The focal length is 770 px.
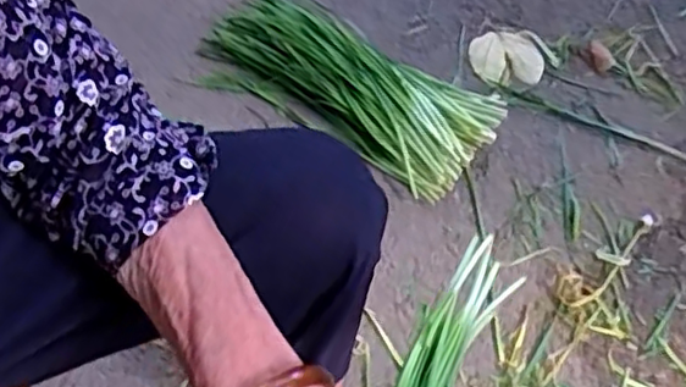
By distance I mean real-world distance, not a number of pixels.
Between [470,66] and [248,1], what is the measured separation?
350 mm

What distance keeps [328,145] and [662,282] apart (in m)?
0.592

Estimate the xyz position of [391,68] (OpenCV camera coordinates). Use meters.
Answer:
(0.063, -0.162, 0.998)

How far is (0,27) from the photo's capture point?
0.308m

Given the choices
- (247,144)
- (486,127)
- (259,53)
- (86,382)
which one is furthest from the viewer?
(259,53)

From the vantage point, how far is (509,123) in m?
1.007

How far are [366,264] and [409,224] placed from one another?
18.80 inches

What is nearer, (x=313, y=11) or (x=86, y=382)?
(x=86, y=382)

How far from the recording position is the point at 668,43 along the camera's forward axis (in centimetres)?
110.0

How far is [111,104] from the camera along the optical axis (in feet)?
1.226

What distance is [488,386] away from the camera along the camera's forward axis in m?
0.793

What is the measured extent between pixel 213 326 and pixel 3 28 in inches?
5.89

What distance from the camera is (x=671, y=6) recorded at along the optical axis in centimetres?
113.8

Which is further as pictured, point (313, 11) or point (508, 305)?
point (313, 11)

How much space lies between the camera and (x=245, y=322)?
13.49 inches

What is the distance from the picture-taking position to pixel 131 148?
0.362 m

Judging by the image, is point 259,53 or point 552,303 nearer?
point 552,303

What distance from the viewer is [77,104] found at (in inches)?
14.25

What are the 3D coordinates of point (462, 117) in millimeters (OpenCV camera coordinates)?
(148, -94, 953)

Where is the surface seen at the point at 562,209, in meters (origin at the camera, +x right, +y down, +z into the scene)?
(0.265, 0.019, 0.931)

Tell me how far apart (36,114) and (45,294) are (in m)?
0.102

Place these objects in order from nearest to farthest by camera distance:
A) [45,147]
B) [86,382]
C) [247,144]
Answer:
[45,147] < [247,144] < [86,382]

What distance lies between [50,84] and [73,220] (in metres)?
0.064
